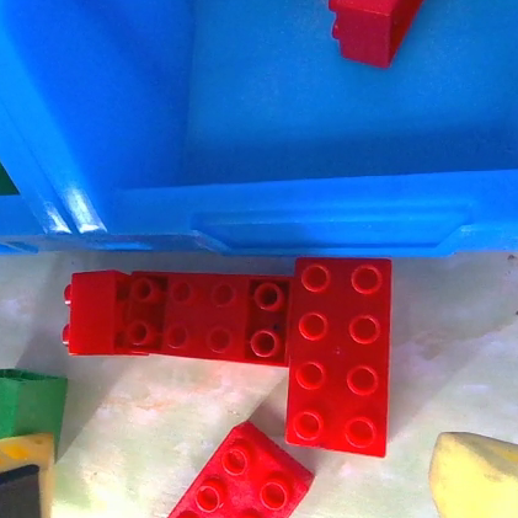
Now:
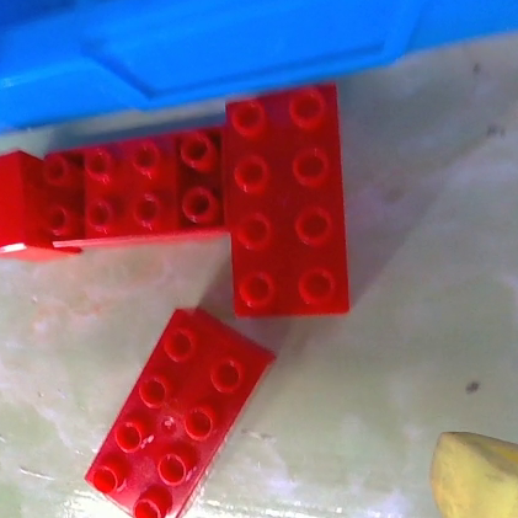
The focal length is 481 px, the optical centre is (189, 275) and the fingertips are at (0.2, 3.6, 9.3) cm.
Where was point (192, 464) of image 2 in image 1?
out of view
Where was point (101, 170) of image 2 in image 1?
[183, 298]
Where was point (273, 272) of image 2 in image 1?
[323, 413]
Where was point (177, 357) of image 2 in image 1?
[232, 472]
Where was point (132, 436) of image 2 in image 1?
out of view
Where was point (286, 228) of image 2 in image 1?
[338, 377]
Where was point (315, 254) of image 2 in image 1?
[361, 403]
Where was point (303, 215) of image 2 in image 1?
[354, 369]
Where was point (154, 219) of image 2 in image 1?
[224, 348]
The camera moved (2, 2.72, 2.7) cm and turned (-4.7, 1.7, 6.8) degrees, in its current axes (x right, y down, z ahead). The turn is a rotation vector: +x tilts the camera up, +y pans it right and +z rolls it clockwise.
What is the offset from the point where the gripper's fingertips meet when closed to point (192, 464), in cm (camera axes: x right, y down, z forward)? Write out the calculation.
Match in image 1: out of view, so can't triangulate
Depth ~ 13.9 cm
Right of the camera = (x - centre x) * depth / focal length = (192 - 189) * 13.9 / 481 = 0.1 cm
Down from the camera = (y - centre y) * depth / focal length = (464 - 275) * 13.9 / 481 = 5.5 cm
From the fingertips = (right, down, depth) - fingertips = (0.1, 5.5, 13.9) - (0.2, 3.6, 9.3) = (-0.1, 1.9, 4.6) cm
Between the fingers? no
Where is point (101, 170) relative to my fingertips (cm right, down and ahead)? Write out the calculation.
Match in image 1: (183, 298)
Lens distortion: small
Without the rotation = (183, 298) rotated by (4.7, -1.7, -6.8) degrees = (169, 260)
Parallax in y = 260 - 170 = 90 px
Pixels from centre = 260 - 275 = -15 px
Depth = (focal length * move down - pixels from centre * move ahead) / parallax = (481 * 2.72 - (-15) * 2.7) / 90 = (1308.32 - (-40.5)) / 90 = 1348.82 / 90 = 15.0 cm
Right of the camera = (x - centre x) * depth / focal length = (101 - 189) * 15.0 / 481 = -2.7 cm
Down from the camera = (y - centre y) * depth / focal length = (170 - 275) * 15.0 / 481 = -3.3 cm
From the fingertips = (right, down, depth) - fingertips = (-2.7, -3.3, 15.0) - (0.2, 3.6, 9.3) = (-2.9, -6.9, 5.7) cm
Between the fingers? no
